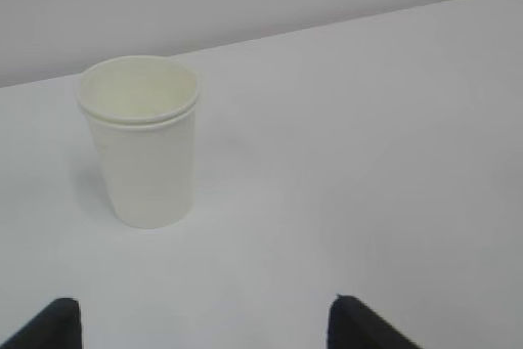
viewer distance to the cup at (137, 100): 31.2 cm.
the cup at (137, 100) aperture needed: 5.6 cm.
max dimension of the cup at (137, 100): 10.5 cm.
